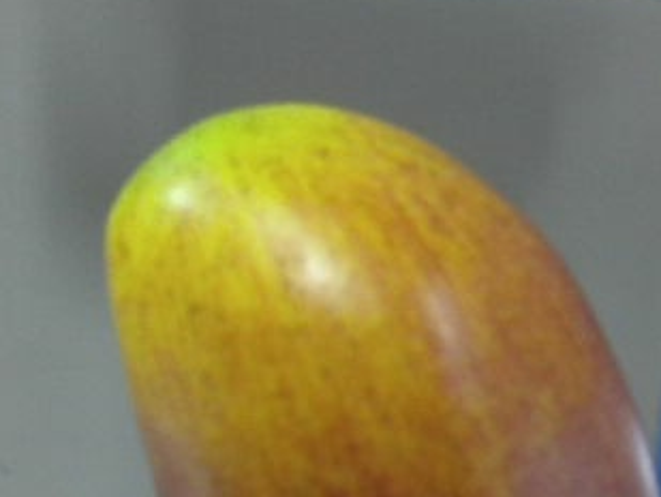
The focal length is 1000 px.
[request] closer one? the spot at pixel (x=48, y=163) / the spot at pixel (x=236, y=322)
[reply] the spot at pixel (x=236, y=322)
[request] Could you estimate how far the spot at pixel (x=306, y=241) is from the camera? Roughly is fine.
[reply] 5 in
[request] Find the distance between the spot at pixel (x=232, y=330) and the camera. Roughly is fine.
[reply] 5 in
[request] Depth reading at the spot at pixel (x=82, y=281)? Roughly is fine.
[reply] 10 in
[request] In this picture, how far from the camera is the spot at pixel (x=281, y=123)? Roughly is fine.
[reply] 5 in
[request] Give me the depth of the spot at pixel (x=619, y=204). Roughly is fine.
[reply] 10 in
